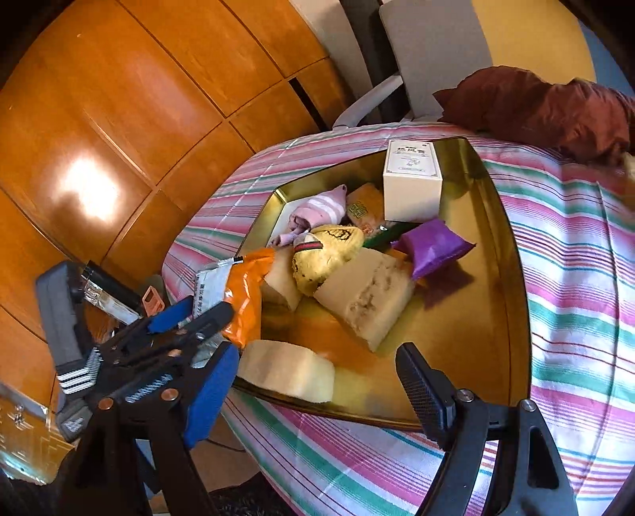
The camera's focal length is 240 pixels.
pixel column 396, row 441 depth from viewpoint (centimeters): 14
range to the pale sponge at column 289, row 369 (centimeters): 15
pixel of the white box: column 412, row 178
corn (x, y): no corn visible
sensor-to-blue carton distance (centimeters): no blue carton in this image
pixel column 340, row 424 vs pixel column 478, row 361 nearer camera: pixel column 478, row 361
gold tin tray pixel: column 492, row 301
